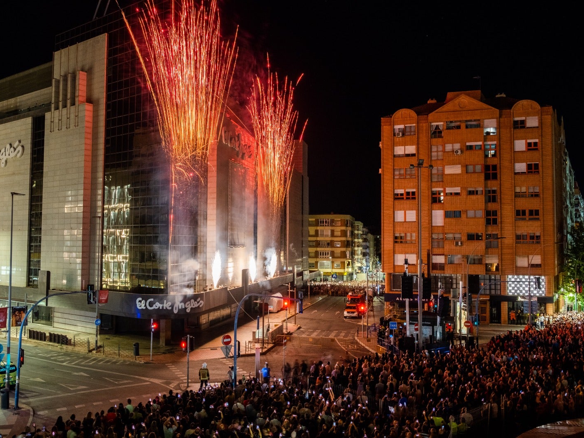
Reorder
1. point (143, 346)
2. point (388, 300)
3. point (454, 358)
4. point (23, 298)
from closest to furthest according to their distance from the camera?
point (454, 358) < point (143, 346) < point (23, 298) < point (388, 300)

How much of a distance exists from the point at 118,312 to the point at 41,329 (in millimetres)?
11866

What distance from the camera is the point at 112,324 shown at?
44.5 m

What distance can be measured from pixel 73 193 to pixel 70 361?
18661mm

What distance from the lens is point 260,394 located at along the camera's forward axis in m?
17.4

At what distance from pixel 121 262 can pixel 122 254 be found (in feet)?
2.35

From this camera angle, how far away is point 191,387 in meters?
26.4

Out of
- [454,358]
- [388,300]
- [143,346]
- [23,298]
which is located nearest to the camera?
[454,358]

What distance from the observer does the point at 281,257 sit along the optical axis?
7223 cm

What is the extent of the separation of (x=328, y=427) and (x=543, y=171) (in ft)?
170

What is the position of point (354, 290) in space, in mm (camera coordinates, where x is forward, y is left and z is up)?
(72356, -9826, -11393)

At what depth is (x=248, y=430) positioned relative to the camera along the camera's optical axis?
1377cm

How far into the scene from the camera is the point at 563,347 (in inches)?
989

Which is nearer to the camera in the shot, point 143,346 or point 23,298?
point 143,346

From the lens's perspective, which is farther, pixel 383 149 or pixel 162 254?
pixel 383 149

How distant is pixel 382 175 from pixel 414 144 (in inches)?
225

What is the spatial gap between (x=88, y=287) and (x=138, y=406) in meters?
11.4

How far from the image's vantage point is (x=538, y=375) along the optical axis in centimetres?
1932

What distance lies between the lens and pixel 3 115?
54.4 m

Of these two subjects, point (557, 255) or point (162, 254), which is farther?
point (557, 255)

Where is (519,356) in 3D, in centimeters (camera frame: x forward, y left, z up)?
(2329, -1152, -698)

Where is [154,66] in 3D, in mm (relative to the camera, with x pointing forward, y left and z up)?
(41824, 12807, 14151)

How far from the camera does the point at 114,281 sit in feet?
141
